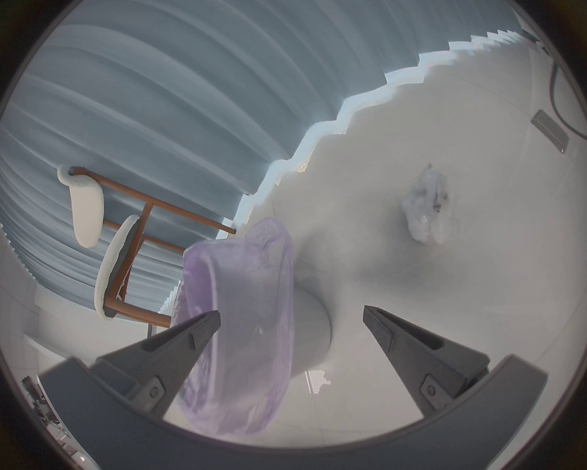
**So how far away from us is the spot at 374,320 in this picture, in millimetres?**
81

**Which one is deeper in the image, the spot at 171,167 or the spot at 340,363?**
spot at 171,167

**Please tell me the depth of the spot at 195,163 as seen from the camera. Use millimetres.**
530

**Which of these two is further from the camera: the spot at 423,230, the spot at 149,232?**
spot at 149,232

**Any idea how far the spot at 374,320 is from the spot at 149,232, in millimetres?**
982

